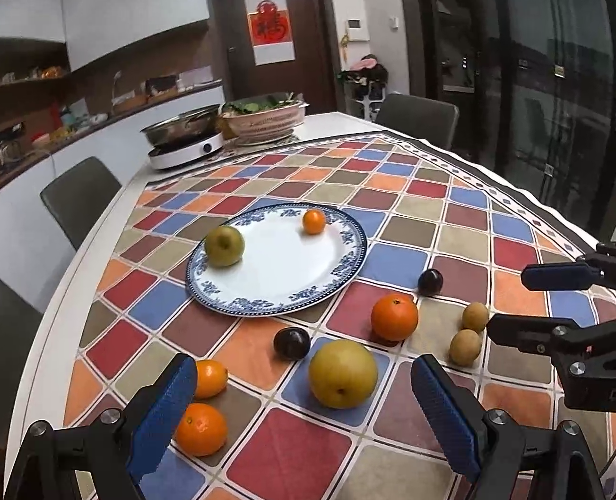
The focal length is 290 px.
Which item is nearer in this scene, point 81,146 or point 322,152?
point 322,152

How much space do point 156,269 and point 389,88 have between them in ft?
7.39

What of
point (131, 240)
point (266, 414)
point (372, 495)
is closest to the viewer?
point (372, 495)

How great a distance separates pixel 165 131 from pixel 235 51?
1.76 m

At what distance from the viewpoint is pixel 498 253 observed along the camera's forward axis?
310 mm

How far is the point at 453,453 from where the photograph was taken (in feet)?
0.21

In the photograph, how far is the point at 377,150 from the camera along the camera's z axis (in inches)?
26.26

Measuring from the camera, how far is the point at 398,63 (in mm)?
1748

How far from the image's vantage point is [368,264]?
319 mm

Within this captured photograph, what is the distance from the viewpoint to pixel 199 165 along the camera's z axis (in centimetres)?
77.1

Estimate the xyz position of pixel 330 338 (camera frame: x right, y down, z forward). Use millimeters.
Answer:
(20, 77, 244)

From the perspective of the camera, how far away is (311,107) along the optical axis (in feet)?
7.77

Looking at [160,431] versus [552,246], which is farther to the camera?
[552,246]

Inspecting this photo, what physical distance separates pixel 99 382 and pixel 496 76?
1882mm

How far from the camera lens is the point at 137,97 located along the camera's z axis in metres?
1.59

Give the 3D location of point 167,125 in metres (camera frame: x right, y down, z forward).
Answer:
(-0.399, -0.366, 0.712)

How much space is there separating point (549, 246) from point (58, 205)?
1126 mm

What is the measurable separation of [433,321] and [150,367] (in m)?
0.27

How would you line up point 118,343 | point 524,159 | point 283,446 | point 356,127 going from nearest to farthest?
point 283,446, point 118,343, point 356,127, point 524,159

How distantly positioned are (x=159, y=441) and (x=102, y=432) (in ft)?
0.07

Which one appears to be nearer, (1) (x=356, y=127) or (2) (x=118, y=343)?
(2) (x=118, y=343)

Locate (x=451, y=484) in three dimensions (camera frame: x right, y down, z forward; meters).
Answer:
(0.096, 0.150, 0.125)

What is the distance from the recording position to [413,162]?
586 mm
